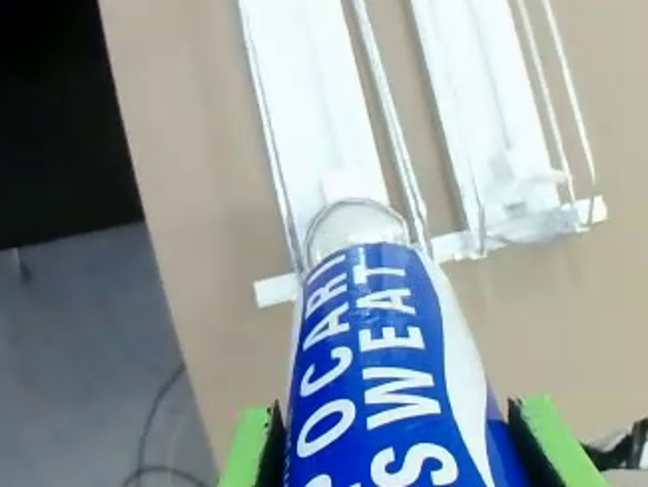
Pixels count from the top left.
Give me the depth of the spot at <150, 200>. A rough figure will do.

approximately 19 inches

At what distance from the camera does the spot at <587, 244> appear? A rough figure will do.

approximately 19 inches

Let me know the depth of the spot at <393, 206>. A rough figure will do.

approximately 19 inches

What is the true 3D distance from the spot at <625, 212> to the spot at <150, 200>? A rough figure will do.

approximately 13 inches

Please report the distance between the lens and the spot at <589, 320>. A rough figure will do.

approximately 19 inches

